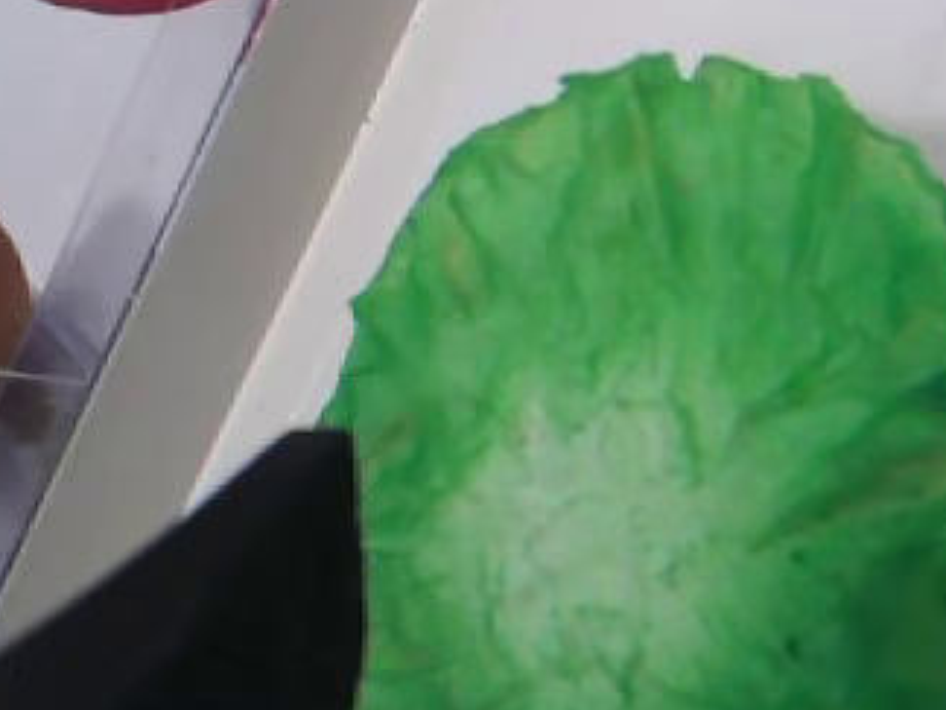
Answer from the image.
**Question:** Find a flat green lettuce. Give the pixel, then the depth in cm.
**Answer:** <678, 539>, 18.5 cm

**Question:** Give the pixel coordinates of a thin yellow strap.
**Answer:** no thin yellow strap visible

